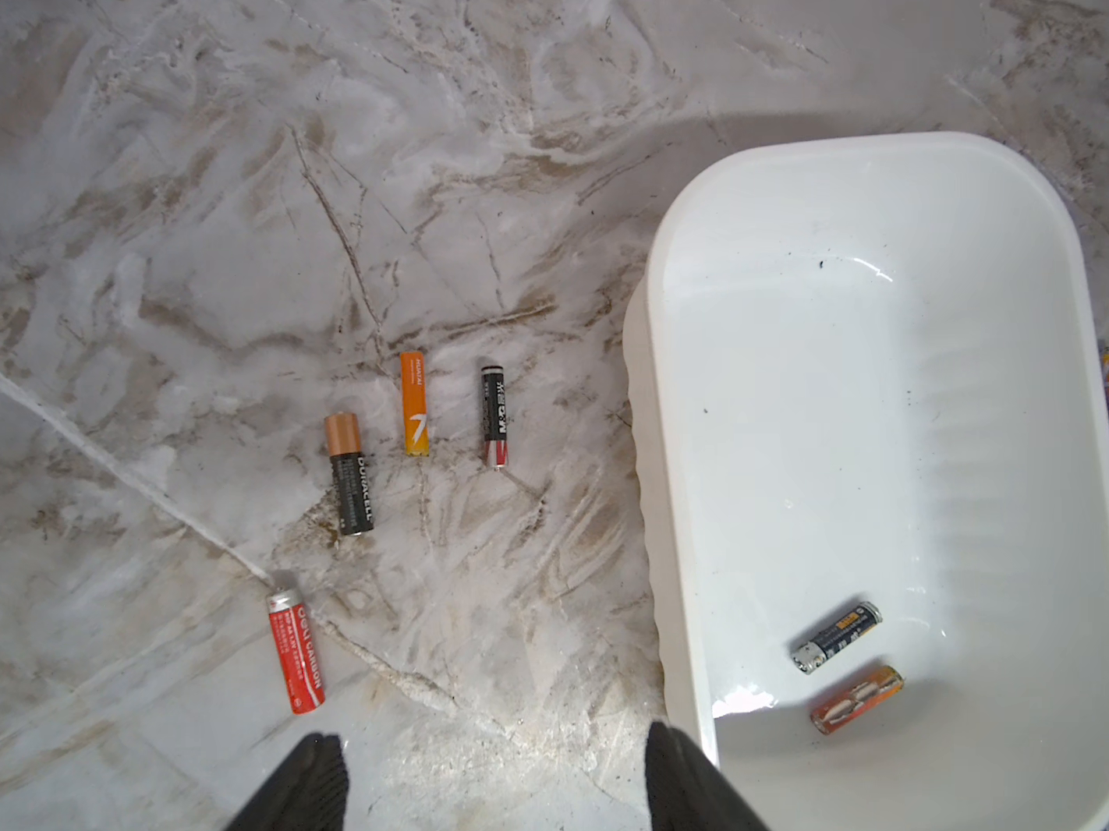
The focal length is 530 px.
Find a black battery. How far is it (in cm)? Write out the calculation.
Position in the image: (837, 637)
Opposite edges: (796, 666), (874, 608)
Size in the image = √((874 - 796)² + (666 - 608)²) = 97 px
Physical size ≈ 4.4 cm
Distance = focal length · physical size / size in the image = 530 · 4.4 / 97 = 24.0 cm
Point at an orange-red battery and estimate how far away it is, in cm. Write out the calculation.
Position in the image: (857, 700)
Opposite edges: (816, 725), (897, 673)
Size in the image = √((897 - 816)² + (725 - 673)²) = 96 px
Physical size ≈ 4.5 cm
Distance = focal length · physical size / size in the image = 530 · 4.5 / 96 = 24.8 cm
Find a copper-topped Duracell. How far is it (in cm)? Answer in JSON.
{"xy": [349, 473], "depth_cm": 22.2}
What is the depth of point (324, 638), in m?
0.23
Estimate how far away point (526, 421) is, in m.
0.24
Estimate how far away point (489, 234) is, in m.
0.24
